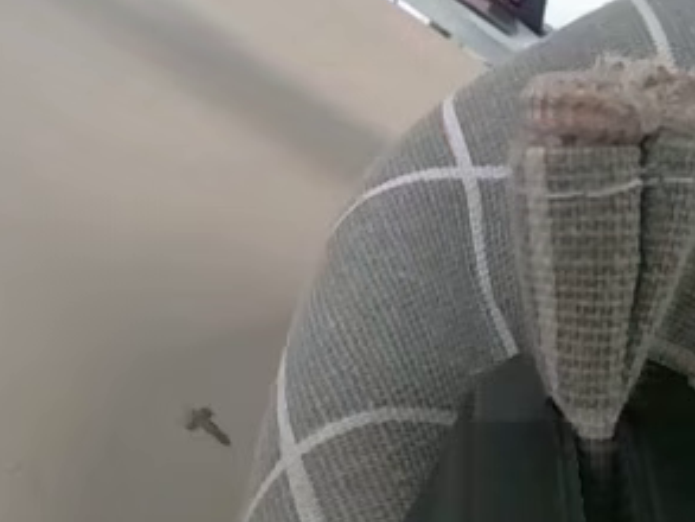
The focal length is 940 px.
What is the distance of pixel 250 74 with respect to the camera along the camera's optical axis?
323mm

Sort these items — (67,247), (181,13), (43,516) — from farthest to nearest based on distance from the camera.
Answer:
1. (181,13)
2. (67,247)
3. (43,516)

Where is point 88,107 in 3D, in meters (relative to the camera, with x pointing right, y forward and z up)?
(-0.061, 0.239, 0.036)

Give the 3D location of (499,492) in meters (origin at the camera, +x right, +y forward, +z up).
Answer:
(0.010, 0.063, -0.016)

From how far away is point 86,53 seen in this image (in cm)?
26.7

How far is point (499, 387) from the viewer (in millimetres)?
72

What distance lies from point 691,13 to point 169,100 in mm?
156

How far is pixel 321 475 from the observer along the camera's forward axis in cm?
12.1

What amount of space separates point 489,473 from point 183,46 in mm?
268

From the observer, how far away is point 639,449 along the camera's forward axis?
67 millimetres

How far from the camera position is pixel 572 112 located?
66 millimetres

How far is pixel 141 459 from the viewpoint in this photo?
136mm

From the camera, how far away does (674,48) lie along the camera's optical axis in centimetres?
14.3

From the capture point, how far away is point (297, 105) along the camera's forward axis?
31.8 cm

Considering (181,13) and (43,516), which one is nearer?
(43,516)

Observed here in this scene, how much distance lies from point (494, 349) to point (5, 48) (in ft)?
0.59

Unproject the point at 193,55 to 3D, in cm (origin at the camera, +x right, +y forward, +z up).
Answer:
(-4.7, 31.0, 6.4)

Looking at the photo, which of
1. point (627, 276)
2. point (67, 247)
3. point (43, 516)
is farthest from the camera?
point (67, 247)

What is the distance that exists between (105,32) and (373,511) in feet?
0.71

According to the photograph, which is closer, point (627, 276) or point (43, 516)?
point (627, 276)

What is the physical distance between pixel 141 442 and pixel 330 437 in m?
0.03
